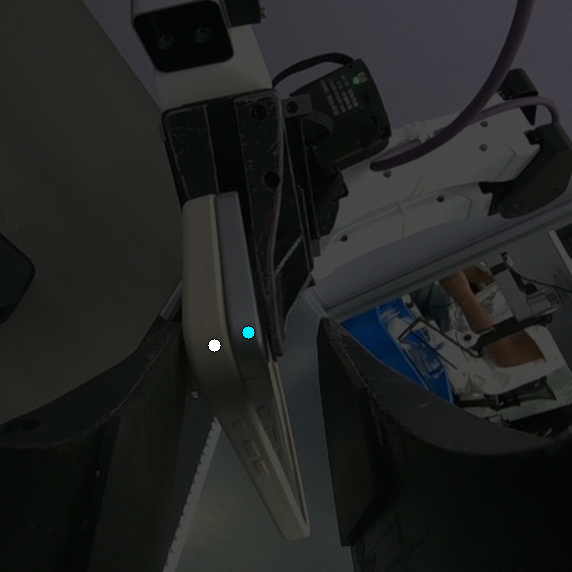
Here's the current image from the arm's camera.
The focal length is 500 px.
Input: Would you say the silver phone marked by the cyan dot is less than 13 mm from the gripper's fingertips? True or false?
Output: false
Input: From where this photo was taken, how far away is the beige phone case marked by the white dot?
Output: 126 mm
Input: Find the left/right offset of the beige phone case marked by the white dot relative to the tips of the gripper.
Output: left: 9 mm
